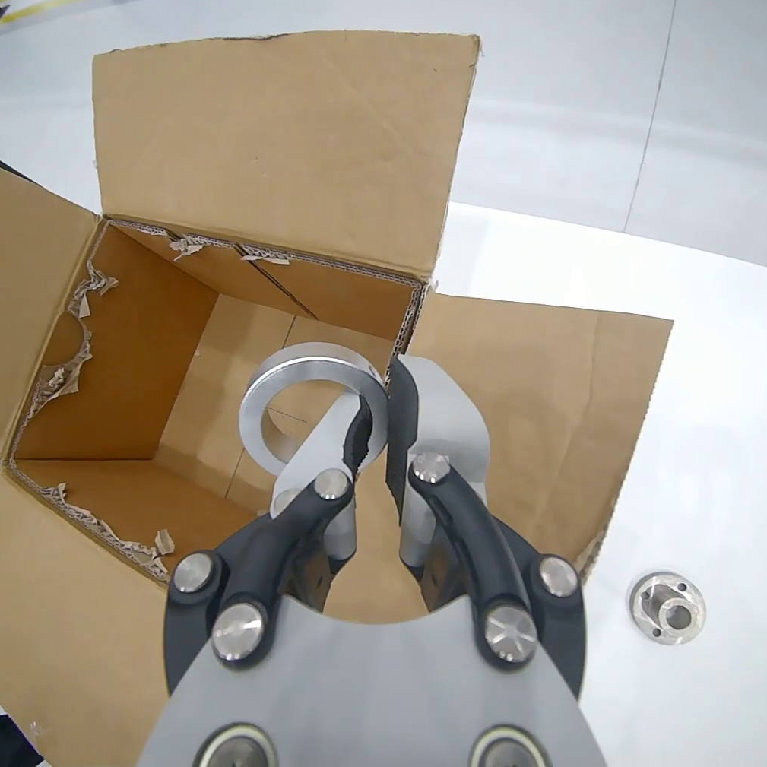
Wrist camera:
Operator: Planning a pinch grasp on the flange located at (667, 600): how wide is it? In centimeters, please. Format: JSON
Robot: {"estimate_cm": 6.0}
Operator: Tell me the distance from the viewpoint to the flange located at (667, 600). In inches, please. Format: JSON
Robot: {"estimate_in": 11.3}
